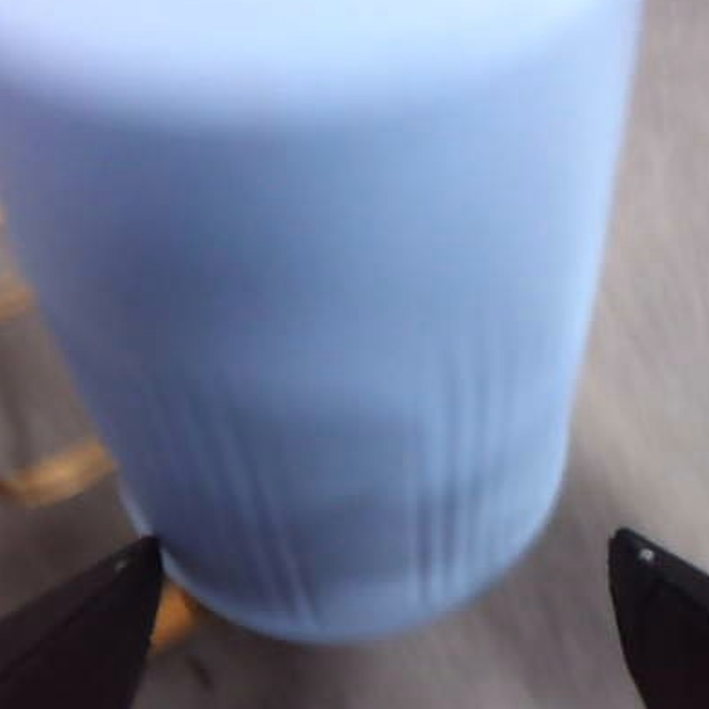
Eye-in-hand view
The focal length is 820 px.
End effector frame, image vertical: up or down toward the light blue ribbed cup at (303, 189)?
up
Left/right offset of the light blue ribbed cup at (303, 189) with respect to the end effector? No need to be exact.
7mm left
